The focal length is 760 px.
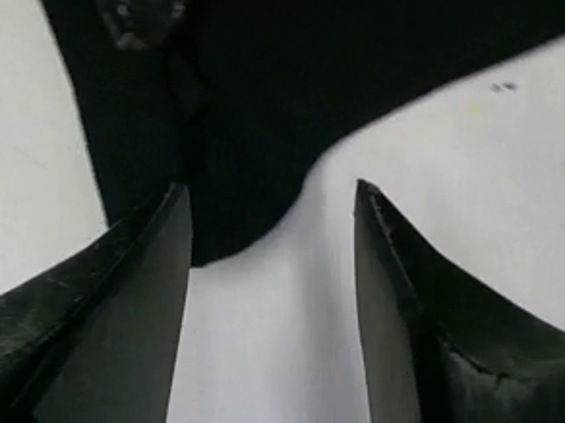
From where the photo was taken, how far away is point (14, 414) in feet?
0.213

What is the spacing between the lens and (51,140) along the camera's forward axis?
0.735 feet

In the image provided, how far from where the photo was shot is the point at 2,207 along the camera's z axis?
230 millimetres

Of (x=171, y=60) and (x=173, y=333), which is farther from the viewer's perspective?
(x=171, y=60)

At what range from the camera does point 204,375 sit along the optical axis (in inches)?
9.55

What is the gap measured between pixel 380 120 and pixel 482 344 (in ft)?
0.482

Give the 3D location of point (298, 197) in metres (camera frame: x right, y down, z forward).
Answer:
(0.005, -0.004, 0.225)

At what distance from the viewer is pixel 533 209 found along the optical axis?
223 millimetres

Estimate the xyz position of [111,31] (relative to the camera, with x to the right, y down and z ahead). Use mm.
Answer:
(-44, -47, 194)

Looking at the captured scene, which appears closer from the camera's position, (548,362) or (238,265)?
(548,362)

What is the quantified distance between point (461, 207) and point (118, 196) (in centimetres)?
9.9

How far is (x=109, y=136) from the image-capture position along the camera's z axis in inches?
8.39

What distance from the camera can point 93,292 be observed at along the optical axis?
0.311 ft

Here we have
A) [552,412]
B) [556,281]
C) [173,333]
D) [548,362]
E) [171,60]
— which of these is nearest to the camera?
[552,412]

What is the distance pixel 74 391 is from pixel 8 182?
6.37 inches

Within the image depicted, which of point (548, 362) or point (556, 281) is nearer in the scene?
point (548, 362)

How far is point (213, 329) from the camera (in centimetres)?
23.8

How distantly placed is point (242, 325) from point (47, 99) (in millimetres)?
89

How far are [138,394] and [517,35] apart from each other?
15.1cm

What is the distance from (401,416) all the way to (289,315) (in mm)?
151

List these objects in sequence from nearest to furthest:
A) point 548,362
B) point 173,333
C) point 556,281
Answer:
1. point 548,362
2. point 173,333
3. point 556,281

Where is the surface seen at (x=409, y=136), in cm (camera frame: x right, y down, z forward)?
(3.7, -2.2, 21.9)

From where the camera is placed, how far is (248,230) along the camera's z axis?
0.222 m
